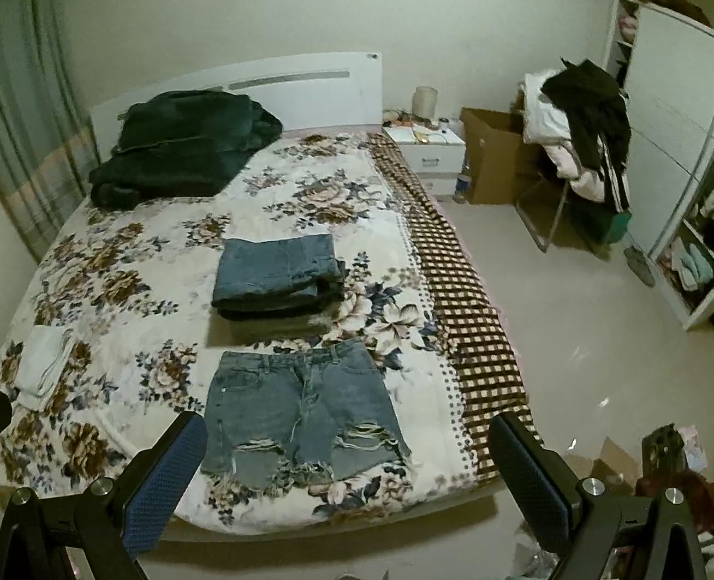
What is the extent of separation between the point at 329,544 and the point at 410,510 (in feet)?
1.333

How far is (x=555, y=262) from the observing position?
1.893m

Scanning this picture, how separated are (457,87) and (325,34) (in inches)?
37.80

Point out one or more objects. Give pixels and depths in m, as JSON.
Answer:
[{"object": "brown checked sheet", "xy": [465, 318], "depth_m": 0.873}]

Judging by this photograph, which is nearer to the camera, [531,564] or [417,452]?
[417,452]

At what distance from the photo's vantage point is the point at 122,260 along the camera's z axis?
1.022 m

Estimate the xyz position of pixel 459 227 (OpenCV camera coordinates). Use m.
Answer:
(0.652, -0.407, 2.059)

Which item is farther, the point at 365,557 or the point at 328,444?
the point at 365,557

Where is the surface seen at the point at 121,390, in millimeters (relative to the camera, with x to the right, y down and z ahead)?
(-612, 251, 687)

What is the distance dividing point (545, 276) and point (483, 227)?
1.732ft

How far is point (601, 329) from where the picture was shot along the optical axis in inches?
59.99

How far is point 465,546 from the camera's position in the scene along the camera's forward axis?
0.819 m

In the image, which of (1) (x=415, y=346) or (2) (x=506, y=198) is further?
(2) (x=506, y=198)

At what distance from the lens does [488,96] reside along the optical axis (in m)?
2.024

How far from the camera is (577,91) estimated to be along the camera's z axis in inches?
53.47

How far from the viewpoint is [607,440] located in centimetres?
90.8

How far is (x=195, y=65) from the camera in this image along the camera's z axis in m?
1.527

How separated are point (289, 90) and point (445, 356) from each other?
5.765 feet
